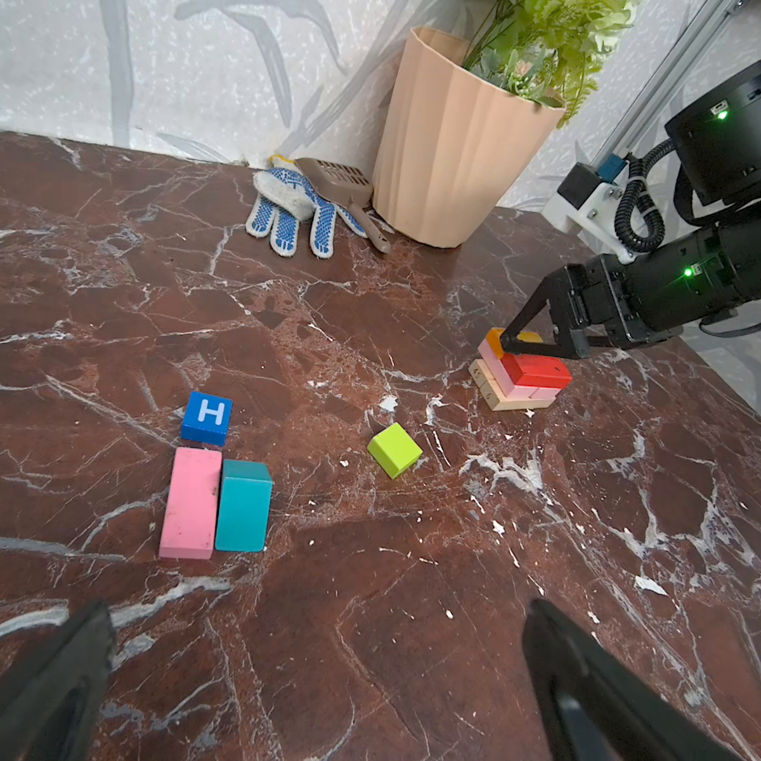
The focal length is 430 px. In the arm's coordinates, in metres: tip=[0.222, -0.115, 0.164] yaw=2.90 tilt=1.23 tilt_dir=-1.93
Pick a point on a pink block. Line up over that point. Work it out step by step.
Pink block: at (188, 537)
Where the gripper would land: (214, 723)
Gap right in the image: about -0.028 m
Gap up in the image: about 0.077 m
Image right, in the arm's axes = (cos(yaw), sin(yaw)) = (cos(2.90), sin(2.90)) = (-0.971, 0.239)
Image up, in the arm's axes = (-sin(yaw), cos(yaw)) = (-0.239, -0.971)
Move = gap right * image right + gap up * image up = -0.028 * (-0.971, 0.239) + 0.077 * (-0.239, -0.971) = (0.009, -0.081) m
Goal = tip + move = (0.222, -0.115) + (0.009, -0.081) = (0.231, -0.196) m
Distance to move = sqrt(0.009^2 + (-0.081)^2) = 0.081 m
Lined up to begin with (within 0.02 m)? 0.081 >= 0.02, so no
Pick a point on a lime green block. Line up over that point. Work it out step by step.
Lime green block: at (394, 450)
Where the gripper would land: (214, 723)
Gap right in the image: about 0.110 m
Gap up in the image: about 0.156 m
Image right, in the arm's axes = (cos(yaw), sin(yaw)) = (cos(2.90), sin(2.90)) = (-0.971, 0.239)
Image up, in the arm's axes = (-sin(yaw), cos(yaw)) = (-0.239, -0.971)
Move = gap right * image right + gap up * image up = 0.110 * (-0.971, 0.239) + 0.156 * (-0.239, -0.971) = (-0.144, -0.125) m
Goal = tip + move = (0.222, -0.115) + (-0.144, -0.125) = (0.078, -0.240) m
Distance to move = sqrt((-0.144)^2 + (-0.125)^2) = 0.191 m
Lined up to begin with (within 0.02 m)? 0.191 >= 0.02, so no
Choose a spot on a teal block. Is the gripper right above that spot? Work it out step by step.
Teal block: at (247, 482)
Where the gripper would land: (214, 723)
Gap right in the image: about -0.001 m
Gap up in the image: about 0.107 m
Image right, in the arm's axes = (cos(yaw), sin(yaw)) = (cos(2.90), sin(2.90)) = (-0.971, 0.239)
Image up, in the arm's axes = (-sin(yaw), cos(yaw)) = (-0.239, -0.971)
Move = gap right * image right + gap up * image up = -0.001 * (-0.971, 0.239) + 0.107 * (-0.239, -0.971) = (-0.025, -0.104) m
Goal = tip + move = (0.222, -0.115) + (-0.025, -0.104) = (0.197, -0.219) m
Distance to move = sqrt((-0.025)^2 + (-0.104)^2) = 0.107 m
Lined up (within 0.02 m)? 0.107 >= 0.02, so no
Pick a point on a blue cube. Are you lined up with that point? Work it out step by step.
Blue cube: at (208, 410)
Where the gripper would land: (214, 723)
Gap right in the image: about -0.030 m
Gap up in the image: about 0.160 m
Image right, in the arm's axes = (cos(yaw), sin(yaw)) = (cos(2.90), sin(2.90)) = (-0.971, 0.239)
Image up, in the arm's axes = (-sin(yaw), cos(yaw)) = (-0.239, -0.971)
Move = gap right * image right + gap up * image up = -0.030 * (-0.971, 0.239) + 0.160 * (-0.239, -0.971) = (-0.009, -0.163) m
Goal = tip + move = (0.222, -0.115) + (-0.009, -0.163) = (0.213, -0.278) m
Distance to move = sqrt((-0.009)^2 + (-0.163)^2) = 0.163 m
Lined up (within 0.02 m)? 0.163 >= 0.02, so no
